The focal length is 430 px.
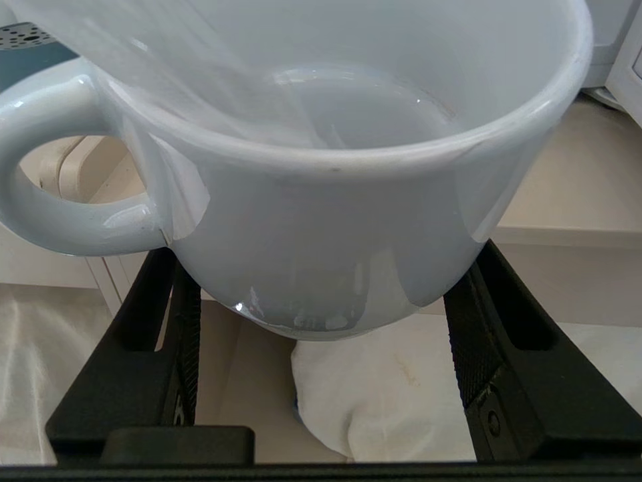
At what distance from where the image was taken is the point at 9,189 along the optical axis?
0.081 m

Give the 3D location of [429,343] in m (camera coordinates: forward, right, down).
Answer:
(0.537, 0.128, 0.122)

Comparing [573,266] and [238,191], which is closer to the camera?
[238,191]

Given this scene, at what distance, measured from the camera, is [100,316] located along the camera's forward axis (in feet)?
1.945

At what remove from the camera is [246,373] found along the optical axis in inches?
29.30

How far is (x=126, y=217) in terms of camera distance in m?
0.096

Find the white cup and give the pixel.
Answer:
(322, 168)

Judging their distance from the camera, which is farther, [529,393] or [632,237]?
[632,237]

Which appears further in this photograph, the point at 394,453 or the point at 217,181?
the point at 394,453

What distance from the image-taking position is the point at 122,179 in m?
0.317

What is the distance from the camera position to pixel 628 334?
492 millimetres

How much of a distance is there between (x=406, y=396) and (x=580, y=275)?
12.94 inches

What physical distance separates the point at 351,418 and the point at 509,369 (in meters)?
0.588

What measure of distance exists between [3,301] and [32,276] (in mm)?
303

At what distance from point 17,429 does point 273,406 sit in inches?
15.65

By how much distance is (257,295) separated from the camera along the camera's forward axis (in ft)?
0.289

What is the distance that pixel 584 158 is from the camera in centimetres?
35.2

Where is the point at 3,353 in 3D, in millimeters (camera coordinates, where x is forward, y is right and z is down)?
(596, -465, 165)
